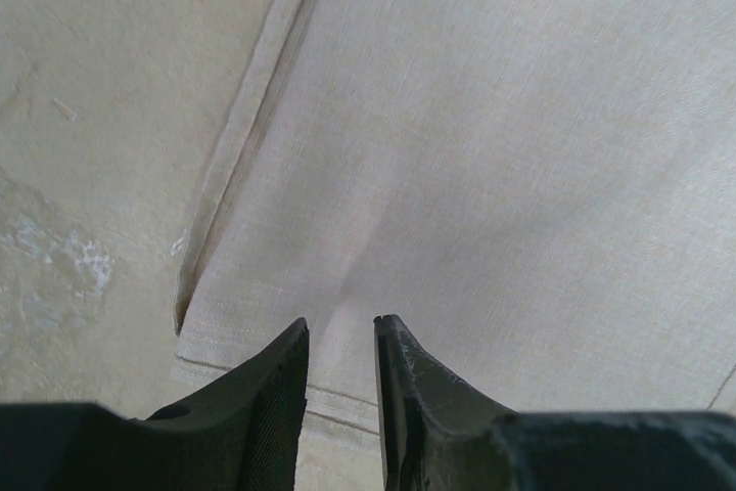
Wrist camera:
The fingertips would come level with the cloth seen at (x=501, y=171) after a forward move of 64 mm.
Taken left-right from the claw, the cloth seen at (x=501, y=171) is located 61 mm right.
